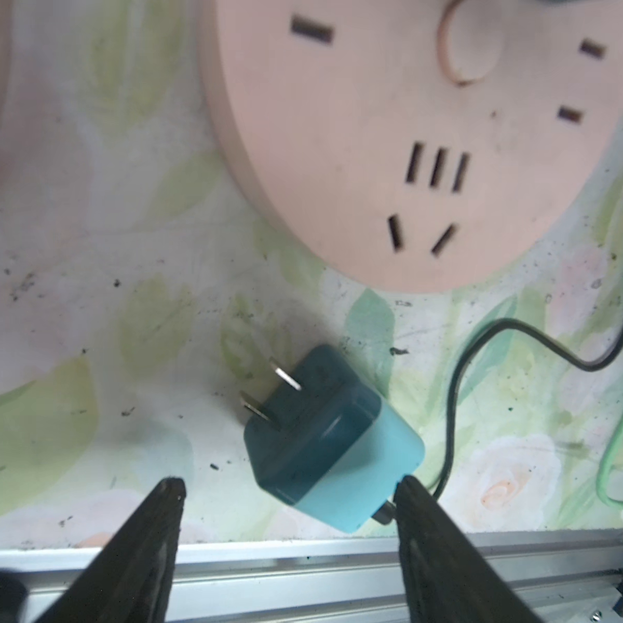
What's the left-right and up-down distance between where the gripper is pointing and the plug at (335, 448), in millimeters? Roughly is fine.
Answer:
Shift 14 millimetres to the right and 9 millimetres up.
Looking down the gripper's axis, how far ahead of the tips is the plug at (335, 448), in millimeters? Roughly is fine.
Answer:
The plug at (335, 448) is 9 millimetres ahead.
